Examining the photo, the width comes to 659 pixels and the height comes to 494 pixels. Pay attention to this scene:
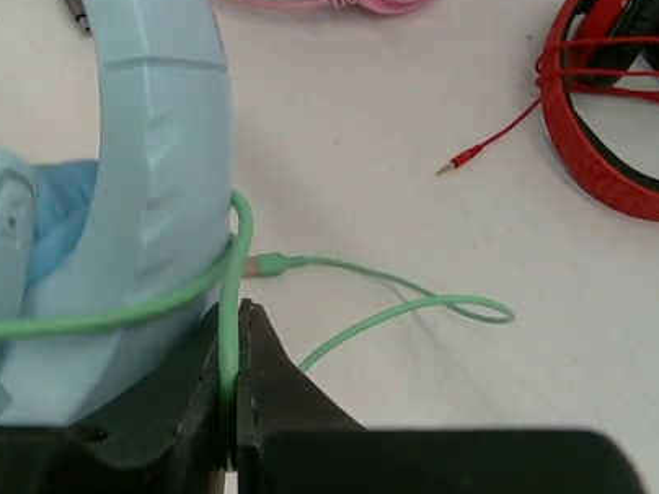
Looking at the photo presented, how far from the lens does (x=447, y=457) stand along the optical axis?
0.114 ft

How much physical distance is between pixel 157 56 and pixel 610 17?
0.393 metres

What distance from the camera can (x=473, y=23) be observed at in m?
0.504

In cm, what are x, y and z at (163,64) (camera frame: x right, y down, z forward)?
(-3.0, -3.3, 11.2)

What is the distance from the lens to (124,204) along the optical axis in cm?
11.9

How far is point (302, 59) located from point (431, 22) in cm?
10.8

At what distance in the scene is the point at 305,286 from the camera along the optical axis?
1.315ft

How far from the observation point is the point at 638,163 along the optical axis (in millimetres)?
465

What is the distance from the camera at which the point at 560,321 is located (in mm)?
412

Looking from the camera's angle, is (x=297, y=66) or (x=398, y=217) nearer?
(x=398, y=217)

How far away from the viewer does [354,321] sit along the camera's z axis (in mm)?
395

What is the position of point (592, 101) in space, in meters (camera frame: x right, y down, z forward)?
(0.191, -0.106, 0.485)

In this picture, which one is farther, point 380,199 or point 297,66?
point 297,66

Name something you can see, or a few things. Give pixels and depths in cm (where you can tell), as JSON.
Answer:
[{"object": "headband", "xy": [150, 74], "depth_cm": 11.0}, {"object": "thin pale green cable", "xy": [36, 321]}]

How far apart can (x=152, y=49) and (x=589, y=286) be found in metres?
0.375

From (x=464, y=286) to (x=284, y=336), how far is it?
0.119 m

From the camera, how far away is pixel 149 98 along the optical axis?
11.0 cm

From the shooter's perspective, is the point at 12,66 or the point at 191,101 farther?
the point at 12,66
